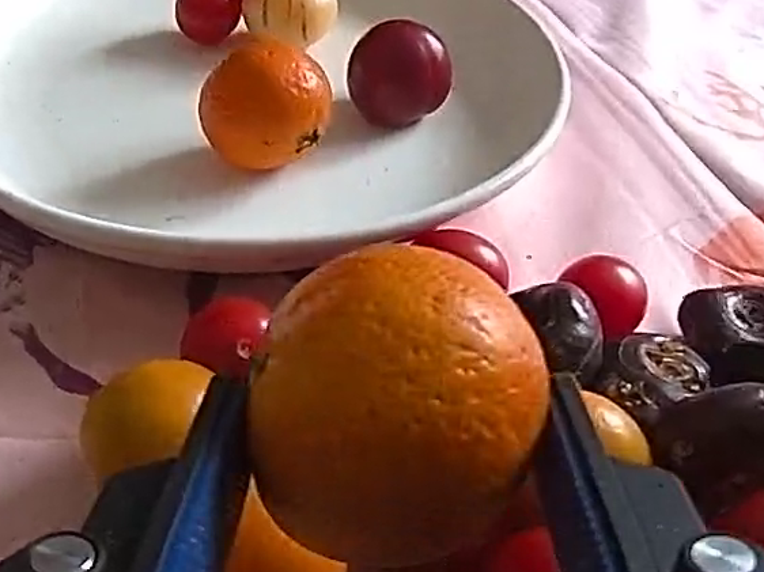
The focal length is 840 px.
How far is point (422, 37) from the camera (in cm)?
31.9
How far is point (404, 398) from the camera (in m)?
0.102
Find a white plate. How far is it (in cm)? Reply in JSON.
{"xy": [57, 87], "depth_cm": 32.9}
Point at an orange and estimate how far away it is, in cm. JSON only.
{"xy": [397, 381], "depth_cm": 10.2}
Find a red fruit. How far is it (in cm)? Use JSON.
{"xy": [397, 68], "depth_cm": 31.4}
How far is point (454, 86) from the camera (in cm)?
36.1
